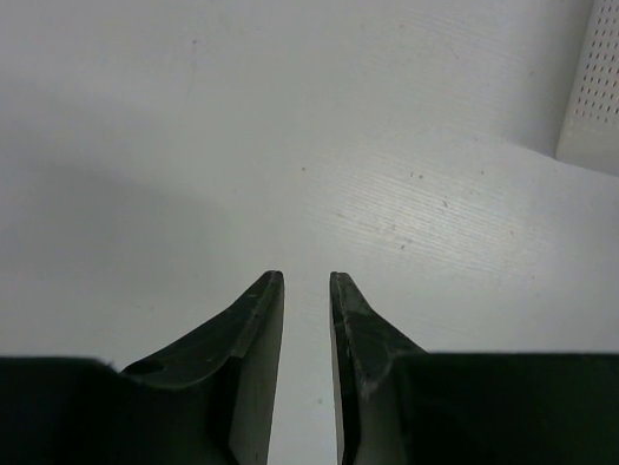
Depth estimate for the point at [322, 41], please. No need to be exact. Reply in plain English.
Its depth is about 0.35 meters.
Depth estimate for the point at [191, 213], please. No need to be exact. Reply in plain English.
Its depth is about 0.36 meters.
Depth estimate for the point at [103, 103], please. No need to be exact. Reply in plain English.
Its depth is about 0.34 meters.
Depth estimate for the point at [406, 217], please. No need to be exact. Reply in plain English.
Its depth is about 0.37 meters.
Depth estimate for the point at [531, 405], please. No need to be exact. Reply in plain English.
Its depth is about 0.03 meters.
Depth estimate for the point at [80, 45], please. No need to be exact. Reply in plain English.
Its depth is about 0.34 meters.
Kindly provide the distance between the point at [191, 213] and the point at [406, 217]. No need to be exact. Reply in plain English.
It's about 0.17 meters.
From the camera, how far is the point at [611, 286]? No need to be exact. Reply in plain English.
Maybe 0.39 meters.
